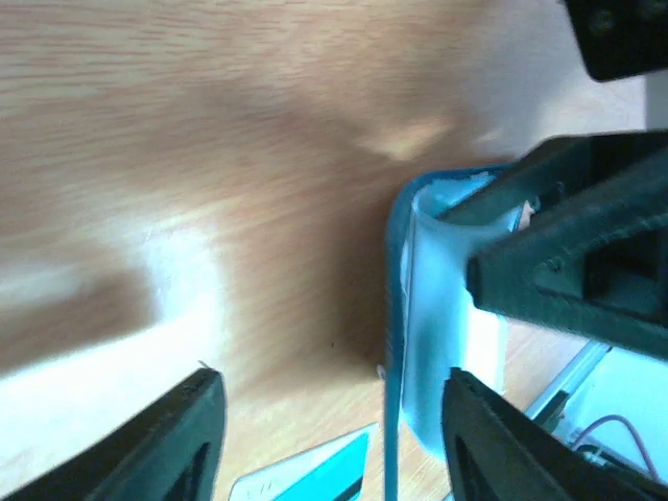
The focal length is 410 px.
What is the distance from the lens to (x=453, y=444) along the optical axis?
3.65 inches

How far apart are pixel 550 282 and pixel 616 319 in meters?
0.047

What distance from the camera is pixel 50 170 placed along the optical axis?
78 mm

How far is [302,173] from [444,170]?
0.231 feet

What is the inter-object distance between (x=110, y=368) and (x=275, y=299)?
0.049 meters

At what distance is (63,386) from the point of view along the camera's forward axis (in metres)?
0.095

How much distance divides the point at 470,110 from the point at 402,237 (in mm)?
58

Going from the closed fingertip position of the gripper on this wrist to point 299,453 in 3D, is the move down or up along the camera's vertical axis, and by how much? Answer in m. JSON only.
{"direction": "down", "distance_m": 0.054}

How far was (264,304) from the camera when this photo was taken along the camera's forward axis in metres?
0.127

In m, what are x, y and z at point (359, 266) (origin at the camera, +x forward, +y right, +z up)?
(0.151, 0.011, -0.007)

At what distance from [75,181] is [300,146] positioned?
0.181ft

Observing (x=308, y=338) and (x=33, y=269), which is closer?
(x=33, y=269)

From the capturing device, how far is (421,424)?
0.146 metres

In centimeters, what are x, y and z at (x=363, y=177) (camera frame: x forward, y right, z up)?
(13.4, 1.1, 2.3)

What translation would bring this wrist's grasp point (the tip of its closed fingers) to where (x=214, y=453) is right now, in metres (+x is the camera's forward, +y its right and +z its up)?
(0.000, -0.028, -0.015)

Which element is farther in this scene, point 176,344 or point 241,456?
point 241,456

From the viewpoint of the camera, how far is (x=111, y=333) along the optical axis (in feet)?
0.322

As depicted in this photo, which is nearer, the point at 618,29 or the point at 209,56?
the point at 209,56

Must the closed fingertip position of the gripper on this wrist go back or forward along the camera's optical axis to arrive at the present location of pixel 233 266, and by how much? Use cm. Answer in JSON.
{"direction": "forward", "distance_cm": 1.8}

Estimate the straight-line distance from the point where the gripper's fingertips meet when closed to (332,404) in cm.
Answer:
8.7

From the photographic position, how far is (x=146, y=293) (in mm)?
100

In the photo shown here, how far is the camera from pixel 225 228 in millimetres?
108

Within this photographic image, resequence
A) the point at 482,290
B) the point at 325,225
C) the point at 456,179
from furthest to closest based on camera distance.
the point at 456,179 → the point at 325,225 → the point at 482,290

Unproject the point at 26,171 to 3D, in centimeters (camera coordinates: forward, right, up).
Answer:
(7.5, -5.7, 1.4)

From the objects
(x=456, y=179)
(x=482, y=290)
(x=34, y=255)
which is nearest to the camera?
(x=34, y=255)

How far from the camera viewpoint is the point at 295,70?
0.103m
